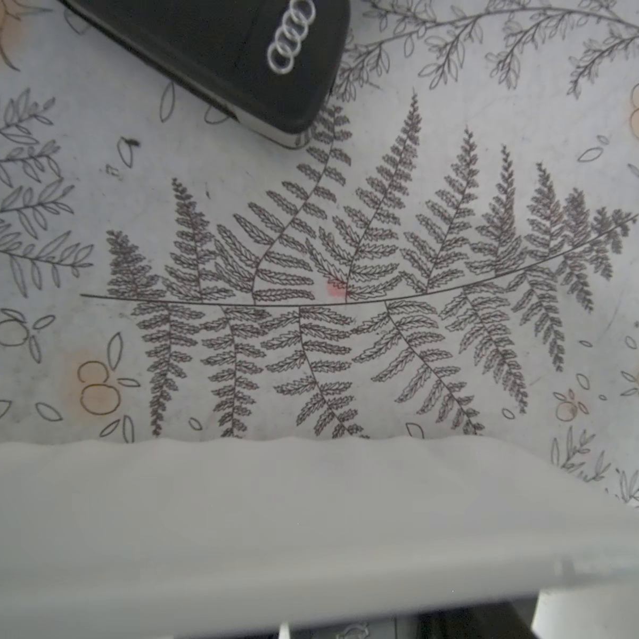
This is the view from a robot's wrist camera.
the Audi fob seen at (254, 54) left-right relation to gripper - left
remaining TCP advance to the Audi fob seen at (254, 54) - 1.0 in
